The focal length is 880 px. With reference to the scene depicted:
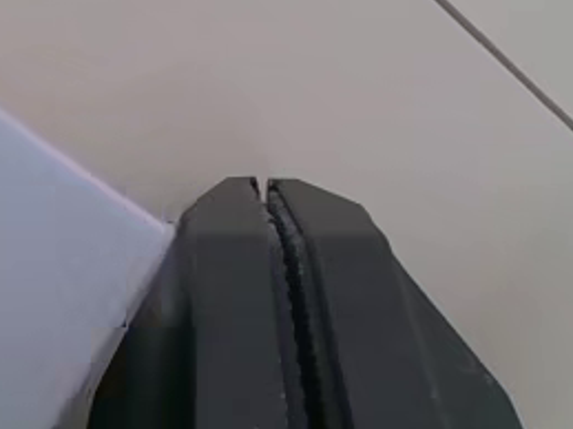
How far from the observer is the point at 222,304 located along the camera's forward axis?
0.217 ft

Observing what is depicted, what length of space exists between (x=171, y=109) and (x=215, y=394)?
0.181 feet

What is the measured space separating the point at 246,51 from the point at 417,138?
0.03m

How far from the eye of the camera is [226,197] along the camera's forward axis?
8.3 centimetres

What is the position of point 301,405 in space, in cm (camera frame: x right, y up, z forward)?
(0.1, -1.4, 6.4)

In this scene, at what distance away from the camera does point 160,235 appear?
73 millimetres

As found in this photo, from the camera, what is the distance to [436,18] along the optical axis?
135mm

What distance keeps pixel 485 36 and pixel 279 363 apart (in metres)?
0.09

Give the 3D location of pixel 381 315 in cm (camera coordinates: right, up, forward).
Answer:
(0.7, -0.8, 6.9)

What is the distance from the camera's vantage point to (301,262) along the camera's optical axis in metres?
0.07

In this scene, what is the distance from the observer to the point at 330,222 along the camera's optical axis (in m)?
0.08

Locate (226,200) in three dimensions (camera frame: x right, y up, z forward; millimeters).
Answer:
(-6, 1, 83)

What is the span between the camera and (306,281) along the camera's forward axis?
0.235 feet

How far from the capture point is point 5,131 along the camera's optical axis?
0.07 m

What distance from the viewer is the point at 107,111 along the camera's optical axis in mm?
104

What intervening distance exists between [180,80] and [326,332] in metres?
0.05
